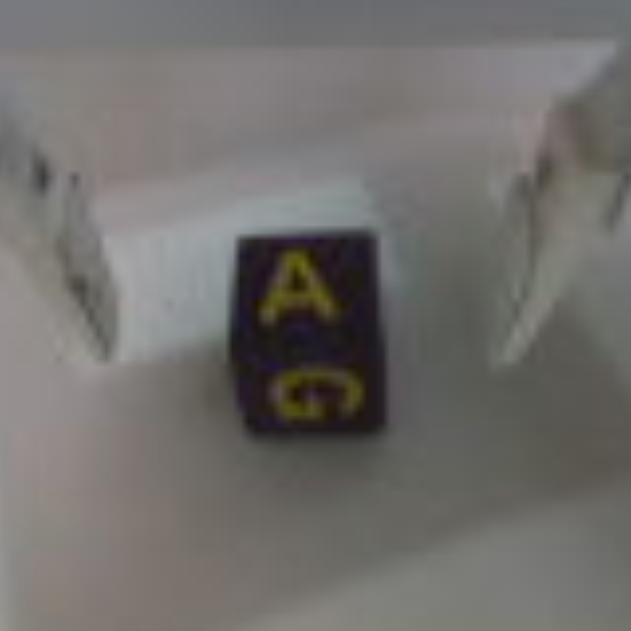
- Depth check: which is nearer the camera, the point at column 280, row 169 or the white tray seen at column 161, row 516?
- Checking the point at column 280, row 169 against the white tray seen at column 161, row 516, the one with less depth is the white tray seen at column 161, row 516.
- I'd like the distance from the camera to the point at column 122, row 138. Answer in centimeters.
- Seen from the camera, the point at column 122, row 138 lies at a depth of 26.7 centimetres.
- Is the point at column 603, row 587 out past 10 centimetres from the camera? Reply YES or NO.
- YES.
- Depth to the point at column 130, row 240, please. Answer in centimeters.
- The estimated depth of the point at column 130, row 240 from the camera is 24.5 centimetres.
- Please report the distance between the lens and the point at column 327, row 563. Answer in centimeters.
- The distance from the camera to the point at column 327, row 563 comes out to 17.8 centimetres.
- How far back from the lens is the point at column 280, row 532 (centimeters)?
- The point at column 280, row 532 sits 18.4 centimetres from the camera.
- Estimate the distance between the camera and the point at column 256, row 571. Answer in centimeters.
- The point at column 256, row 571 appears at a camera distance of 17.8 centimetres.
